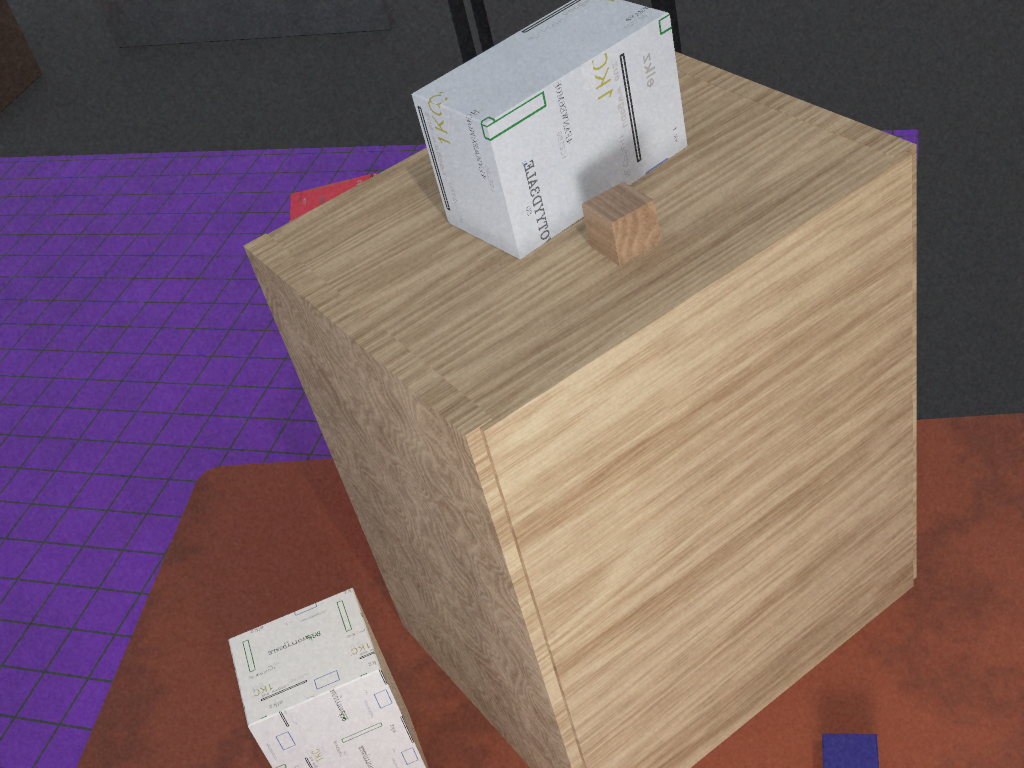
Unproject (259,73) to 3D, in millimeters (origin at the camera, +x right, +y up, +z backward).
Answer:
(-650, 799, -3242)

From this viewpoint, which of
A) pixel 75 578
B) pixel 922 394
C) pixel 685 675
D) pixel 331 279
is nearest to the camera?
pixel 331 279

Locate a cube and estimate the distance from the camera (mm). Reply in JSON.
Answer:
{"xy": [621, 223], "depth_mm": 582}

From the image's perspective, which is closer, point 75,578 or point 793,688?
point 793,688

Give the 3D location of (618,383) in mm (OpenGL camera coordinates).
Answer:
(48, 0, -564)

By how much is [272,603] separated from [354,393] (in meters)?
0.34

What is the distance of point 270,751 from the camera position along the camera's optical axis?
704mm

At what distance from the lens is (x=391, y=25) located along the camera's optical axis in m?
3.27

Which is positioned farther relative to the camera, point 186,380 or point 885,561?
point 186,380

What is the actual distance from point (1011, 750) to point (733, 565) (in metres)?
0.20

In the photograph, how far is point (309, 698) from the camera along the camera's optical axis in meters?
0.69

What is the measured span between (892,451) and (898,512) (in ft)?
0.18

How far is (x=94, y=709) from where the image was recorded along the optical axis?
2.933 feet

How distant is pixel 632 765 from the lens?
0.72 m

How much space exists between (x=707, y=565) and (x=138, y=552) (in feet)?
1.72

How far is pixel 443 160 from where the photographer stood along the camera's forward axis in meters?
0.62

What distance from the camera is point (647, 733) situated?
2.338 feet

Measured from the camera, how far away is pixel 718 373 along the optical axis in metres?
0.60
